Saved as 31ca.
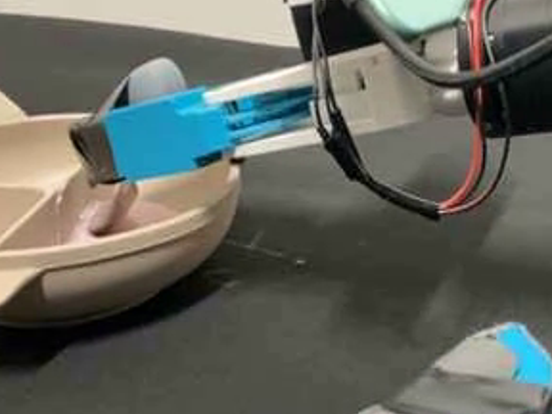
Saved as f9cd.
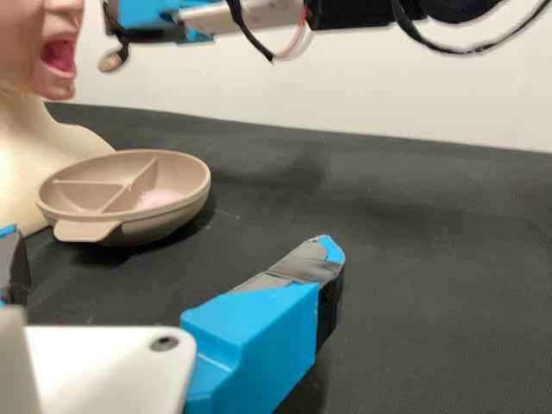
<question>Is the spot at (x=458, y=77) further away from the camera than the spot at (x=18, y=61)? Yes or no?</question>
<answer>yes</answer>
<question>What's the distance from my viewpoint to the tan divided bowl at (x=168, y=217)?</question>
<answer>368mm</answer>
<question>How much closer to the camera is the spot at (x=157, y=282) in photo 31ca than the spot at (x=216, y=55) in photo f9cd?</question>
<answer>296mm</answer>
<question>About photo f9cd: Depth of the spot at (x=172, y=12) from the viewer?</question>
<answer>366mm</answer>
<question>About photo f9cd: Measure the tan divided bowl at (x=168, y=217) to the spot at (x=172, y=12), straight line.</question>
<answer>197mm</answer>
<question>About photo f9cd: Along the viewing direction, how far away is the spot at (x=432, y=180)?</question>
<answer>504mm</answer>
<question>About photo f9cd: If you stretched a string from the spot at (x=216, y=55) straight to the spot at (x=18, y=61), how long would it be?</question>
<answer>387mm</answer>
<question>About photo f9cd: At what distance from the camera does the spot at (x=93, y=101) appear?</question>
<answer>835mm</answer>
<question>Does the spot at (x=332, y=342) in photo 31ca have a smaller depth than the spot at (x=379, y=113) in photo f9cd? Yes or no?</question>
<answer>yes</answer>
